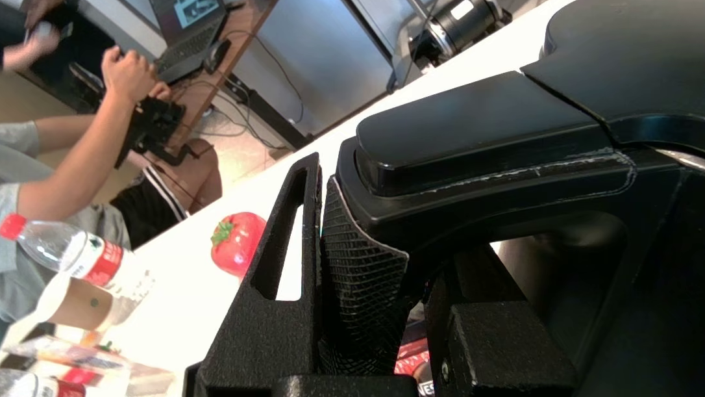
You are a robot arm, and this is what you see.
I need to know which is nearer the camera, the bottle at column 69, row 255 or the spot at column 177, row 128.

the bottle at column 69, row 255

What's the depth to the spot at column 174, row 18? Roughly is fine.

136 cm

Depth reading at the spot at column 330, row 107? Roughly is fine.

205 cm

How far does the spot at column 145, row 123 lie from the point of view of this shot? Roughly is fine.

104 cm

